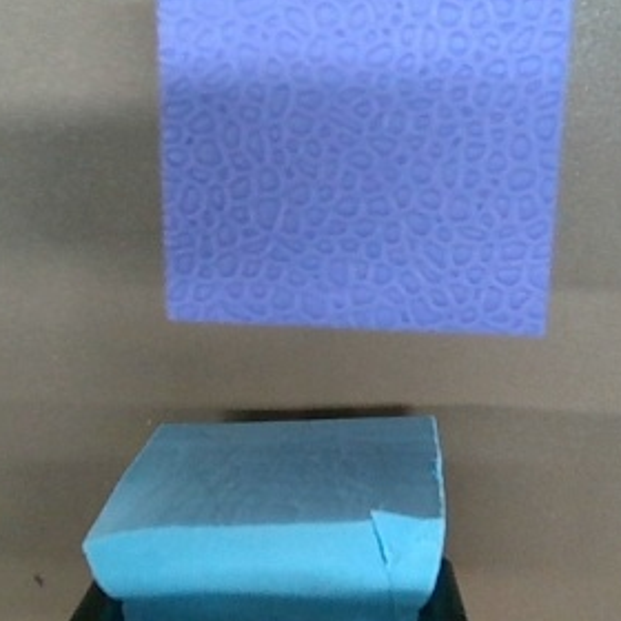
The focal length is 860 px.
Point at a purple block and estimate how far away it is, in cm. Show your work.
Position in the image: (367, 76)
Opposite edges: (163, 127), (560, 131)
Span in the image = √((560 − 163)² + (131 − 127)²) = 397 px
Real span ≈ 5.9 cm
Depth = focal length × real span ÷ span in the image = 860 × 5.9 ÷ 397 = 12.8 cm
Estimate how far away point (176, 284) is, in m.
0.14
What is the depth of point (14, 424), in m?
0.21
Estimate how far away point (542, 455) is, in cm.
19.7
